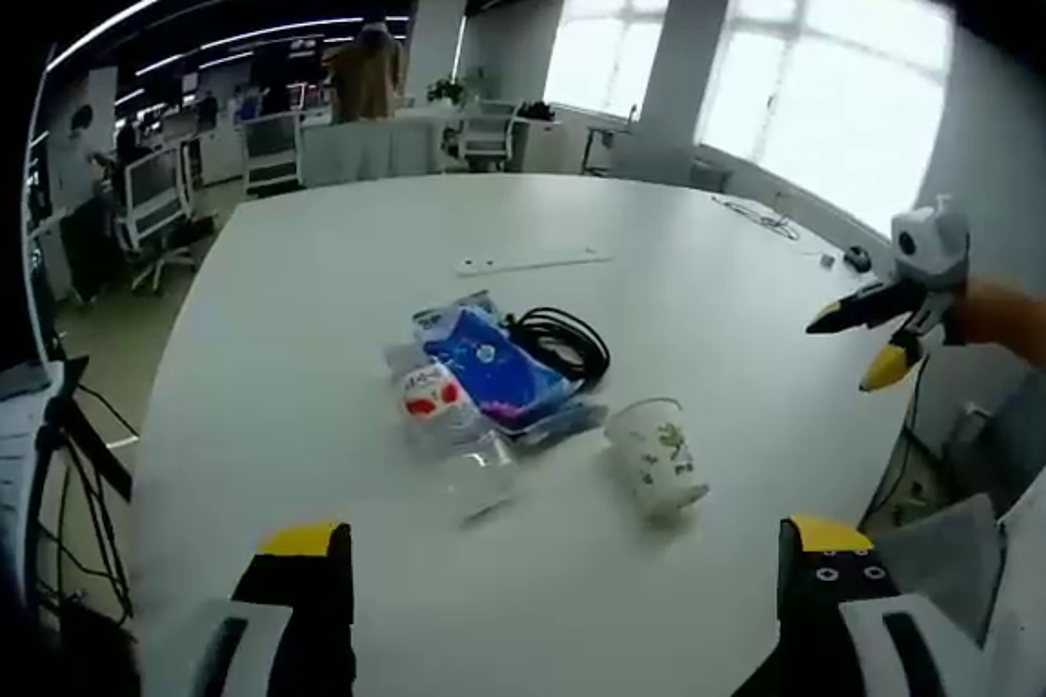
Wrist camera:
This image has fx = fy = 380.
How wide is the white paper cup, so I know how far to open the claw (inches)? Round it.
Probably around 2 in.
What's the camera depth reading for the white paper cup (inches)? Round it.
Looks like 11 in.
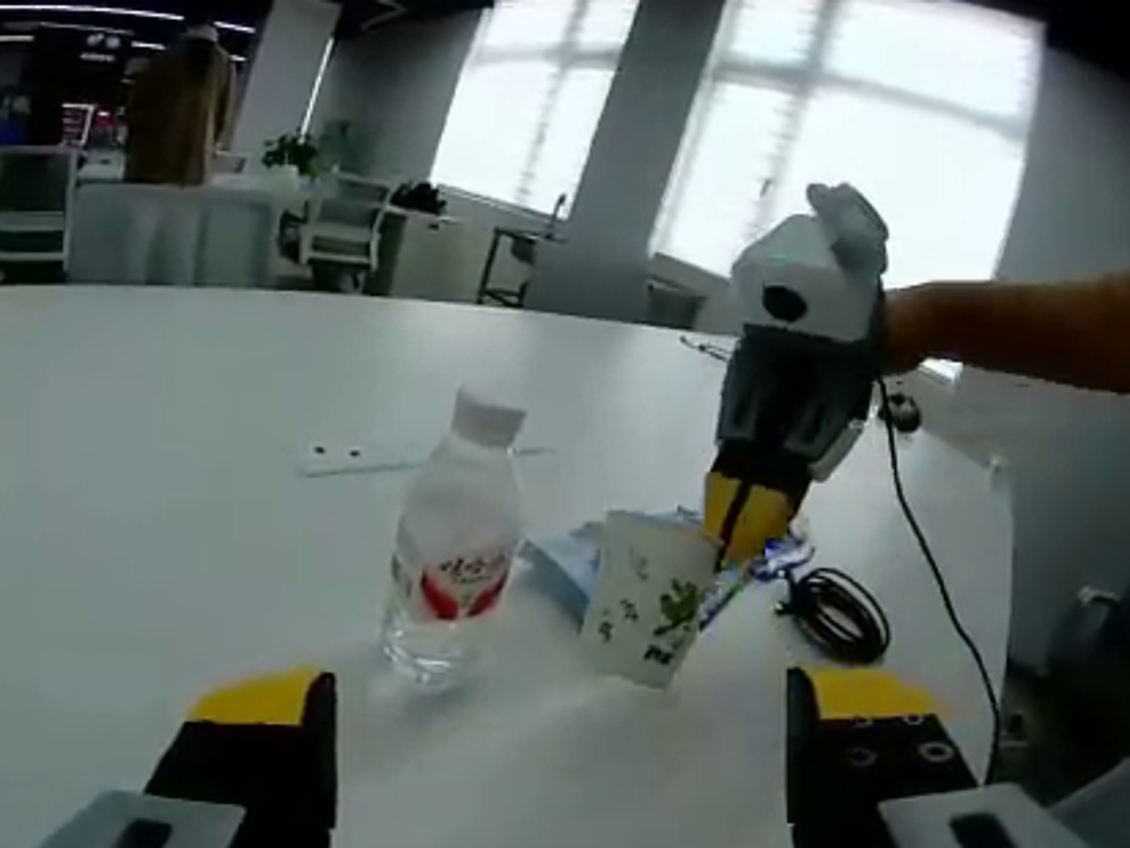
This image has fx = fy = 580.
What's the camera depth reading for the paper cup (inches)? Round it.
Looks like 12 in.
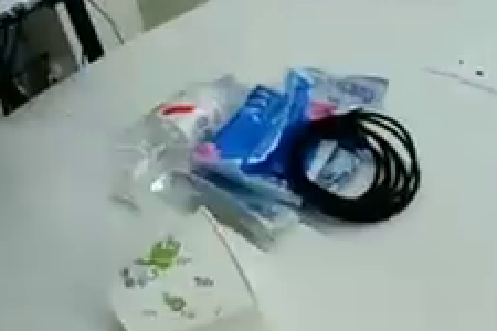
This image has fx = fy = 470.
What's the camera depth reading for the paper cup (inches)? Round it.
Looks like 11 in.
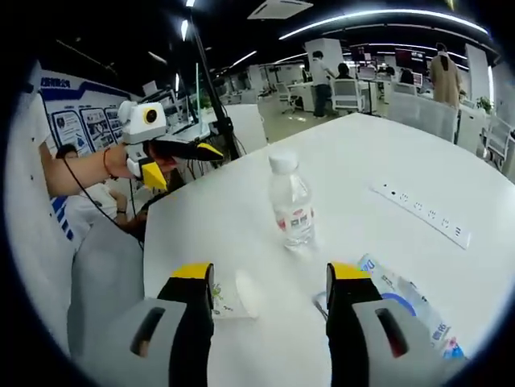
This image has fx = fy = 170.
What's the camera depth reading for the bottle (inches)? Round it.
Looks like 8 in.
